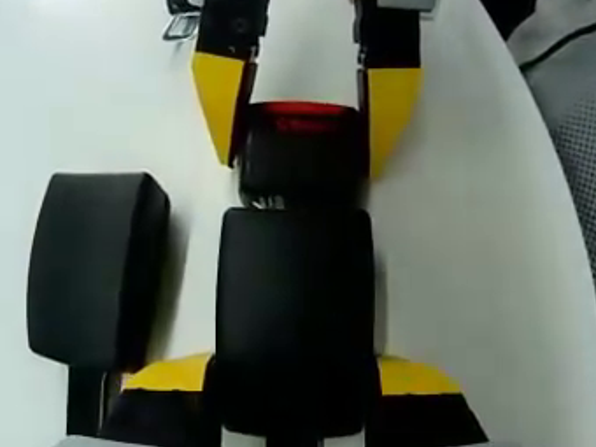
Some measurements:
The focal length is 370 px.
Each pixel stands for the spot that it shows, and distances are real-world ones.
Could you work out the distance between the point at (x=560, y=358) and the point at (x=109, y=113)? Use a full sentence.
The real-world distance between the point at (x=560, y=358) and the point at (x=109, y=113) is approximately 25.8 centimeters.
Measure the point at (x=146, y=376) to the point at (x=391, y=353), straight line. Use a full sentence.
The straight-line distance between the point at (x=146, y=376) and the point at (x=391, y=353) is 8.9 centimeters.
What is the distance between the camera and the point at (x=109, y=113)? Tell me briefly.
The depth of the point at (x=109, y=113) is 18.0 centimeters.
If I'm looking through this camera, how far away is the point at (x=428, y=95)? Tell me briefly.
The scene depth at the point at (x=428, y=95) is 19.0 centimeters.
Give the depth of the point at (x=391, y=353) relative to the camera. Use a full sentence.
Relative to the camera, the point at (x=391, y=353) sits at a depth of 13.4 centimeters.
